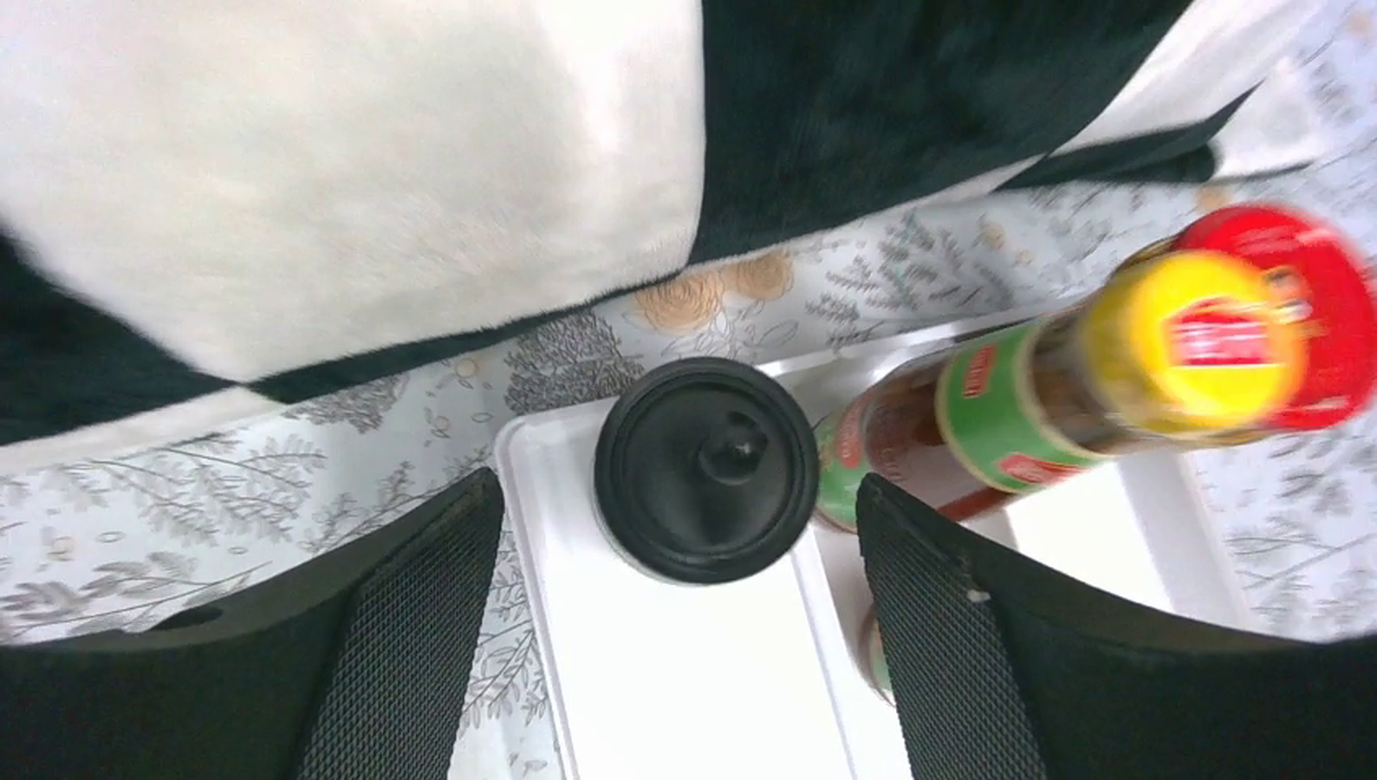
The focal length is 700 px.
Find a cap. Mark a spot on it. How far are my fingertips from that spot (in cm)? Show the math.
Where the fingertips would meet: pixel (681, 486), depth: about 14.9 cm
Cap: pixel (705, 462), depth: about 17.4 cm
Forward = object depth - fingertip depth = 17.4 - 14.9 = 2.5 cm
Right of the fingertips: about 0.6 cm
Down from the fingertips: about -0.3 cm
Total distance = sqrt(forward^2 + right^2 + down^2) = sqrt(2.5^2 + 0.6^2 + (-0.3)^2) = 2.6 cm
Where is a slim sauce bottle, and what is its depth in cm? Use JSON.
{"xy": [1163, 364], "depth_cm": 11.6}
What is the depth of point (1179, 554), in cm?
30.5
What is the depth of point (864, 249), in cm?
32.5
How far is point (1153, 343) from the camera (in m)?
0.117
